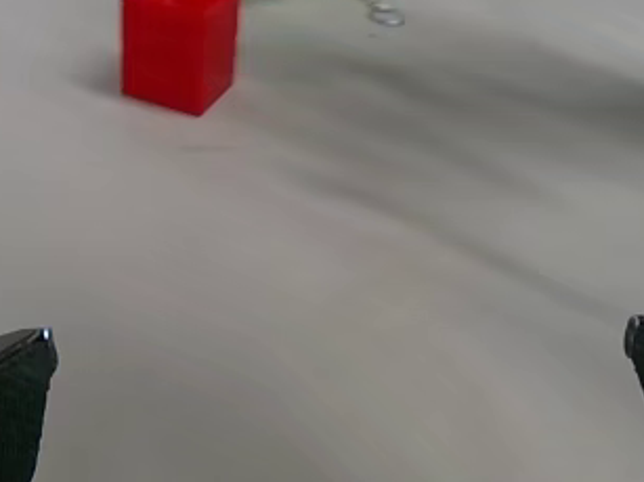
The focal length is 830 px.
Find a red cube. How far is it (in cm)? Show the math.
Position in the image: (179, 13)
Endpoints: (122, 37), (235, 37)
Size in pixels = 235 - 122 = 113 px
True size ≈ 3.9 cm
Distance from the camera = focal length × true size / size in pixels = 830 × 3.9 / 113 = 28.6 cm
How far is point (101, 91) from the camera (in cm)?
28.9
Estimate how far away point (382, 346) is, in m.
0.21
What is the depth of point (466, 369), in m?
0.21
